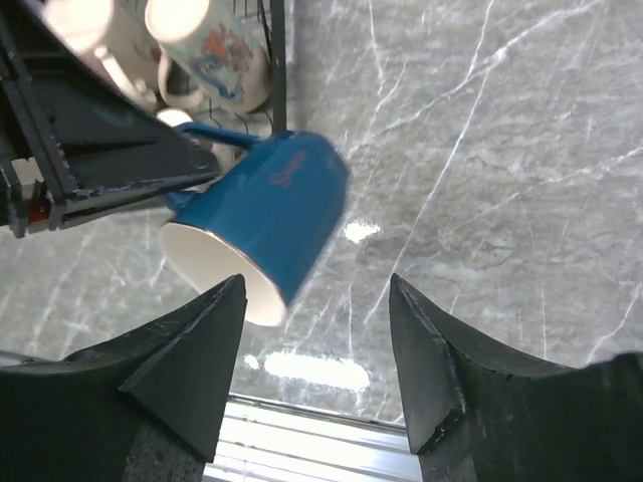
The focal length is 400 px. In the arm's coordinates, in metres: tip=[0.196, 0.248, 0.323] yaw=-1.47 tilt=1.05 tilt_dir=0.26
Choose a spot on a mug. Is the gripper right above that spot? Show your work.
Mug: at (271, 211)
Where the gripper would land: (400, 295)
Gap right in the picture ≈ -0.038 m
Gap up in the picture ≈ 0.041 m
Picture right, in the arm's axes = (cos(yaw), sin(yaw)) = (cos(-1.47), sin(-1.47)) = (0.101, -0.995)
Picture up, in the arm's axes = (-sin(yaw), cos(yaw)) = (0.995, 0.101)
Move = gap right · picture right + gap up · picture up = -0.038 · (0.101, -0.995) + 0.041 · (0.995, 0.101) = (0.037, 0.042) m
Target = tip + move = (0.196, 0.248) + (0.037, 0.042) = (0.233, 0.290) m
Distance to move = √(0.037² + 0.042²) = 0.056 m
Lined up (within 0.02 m)? 0.056 ≥ 0.02, so no
